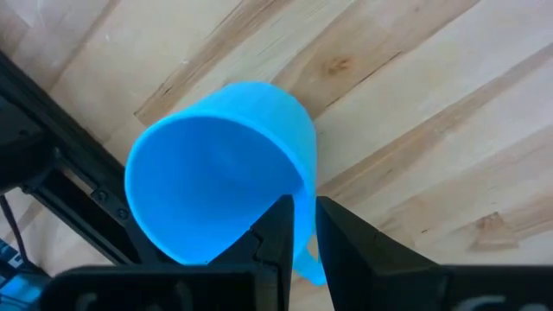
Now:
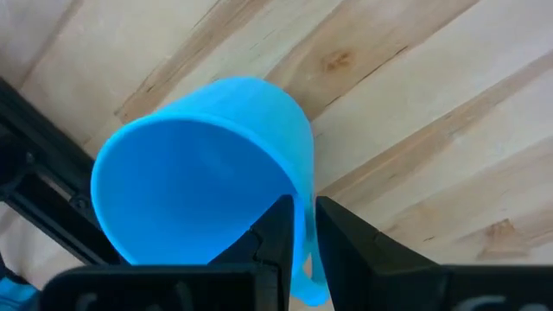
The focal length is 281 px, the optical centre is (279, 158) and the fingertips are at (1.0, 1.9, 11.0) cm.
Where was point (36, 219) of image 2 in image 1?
[60, 211]
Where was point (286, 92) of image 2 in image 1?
[291, 94]
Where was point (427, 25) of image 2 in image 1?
[421, 31]
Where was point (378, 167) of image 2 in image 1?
[375, 163]
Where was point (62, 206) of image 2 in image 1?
[83, 199]
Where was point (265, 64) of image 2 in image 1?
[271, 69]
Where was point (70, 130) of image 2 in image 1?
[92, 129]
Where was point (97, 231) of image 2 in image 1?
[115, 224]
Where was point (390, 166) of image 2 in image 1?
[386, 162]
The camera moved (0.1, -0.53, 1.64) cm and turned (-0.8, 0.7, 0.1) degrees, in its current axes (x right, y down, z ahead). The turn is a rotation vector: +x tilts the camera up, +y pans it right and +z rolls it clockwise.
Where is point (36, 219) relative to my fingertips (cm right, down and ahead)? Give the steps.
Match in image 1: (60, 211)
Lens distortion: small
With the camera's turn undone = (60, 211) rotated by (0.8, -0.7, -0.1) degrees = (55, 208)
Shift in x = 55 - 36 = 19 px
Pixels from centre = 55 - 279 = -224 px
Depth = (focal length · move right - pixels from centre · move ahead) / shift = (281 · 0.1 - (-224) · 1.64) / 19 = (28.1 - (-367.36)) / 19 = 395.46 / 19 = 20.8 cm
Right of the camera ≈ -18.2 cm
Down from the camera ≈ 4.6 cm
From the fingertips = (right, down, depth) - fingertips = (-18.2, 4.6, 20.8) - (1.0, 1.9, 11.0) = (-19.2, 2.7, 9.8) cm
Between the fingers? no
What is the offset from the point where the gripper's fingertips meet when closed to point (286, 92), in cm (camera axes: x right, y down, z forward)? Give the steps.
Match in image 1: (291, 94)
Lens distortion: small
With the camera's turn undone = (291, 94) rotated by (0.8, -0.7, -0.1) degrees = (287, 90)
Shift in y = 90 - 92 = -2 px, too small to triangulate
Depth ≈ 17.0 cm
Right of the camera = (x - centre x) · depth / focal length = (286 - 279) · 17.0 / 281 = 0.4 cm
Down from the camera = (y - centre y) · depth / focal length = (92 - 158) · 17.0 / 281 = -4.0 cm
From the fingertips = (right, down, depth) - fingertips = (0.4, -4.0, 17.0) - (1.0, 1.9, 11.0) = (-0.6, -5.9, 6.0) cm
Between the fingers? no
